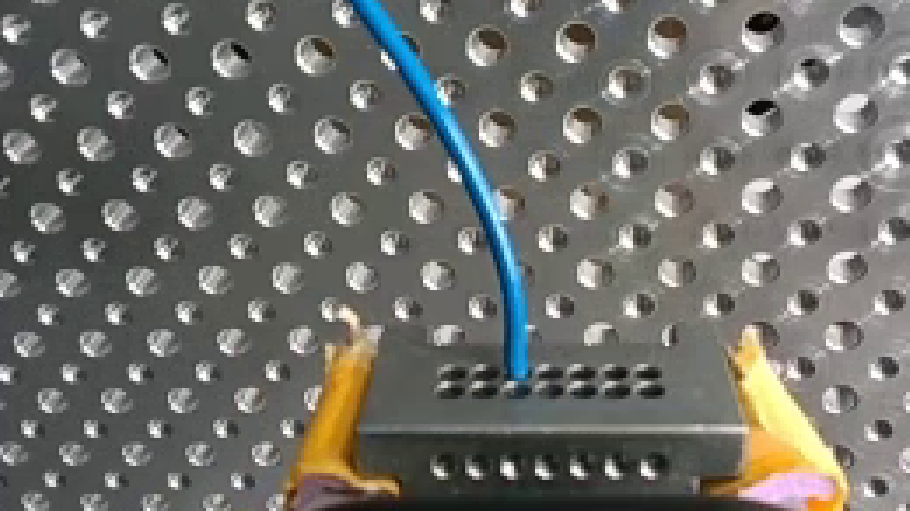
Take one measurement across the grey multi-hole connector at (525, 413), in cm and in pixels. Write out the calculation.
Physical size ≈ 4.0 cm
Edges: (365, 413), (740, 413)
Apparent size = 740 − 365 = 375 px
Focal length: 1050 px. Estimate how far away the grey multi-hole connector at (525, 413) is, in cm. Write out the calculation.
Distance = focal length × physical size / apparent size = 1050 × 4.0 / 375 = 11.2 cm
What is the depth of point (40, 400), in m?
0.31
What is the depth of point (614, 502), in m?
0.08
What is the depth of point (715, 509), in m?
0.08
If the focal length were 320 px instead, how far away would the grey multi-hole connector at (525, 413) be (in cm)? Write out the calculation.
Distance = focal length × physical size / apparent size = 320 × 4.0 / 375 = 3.4 cm
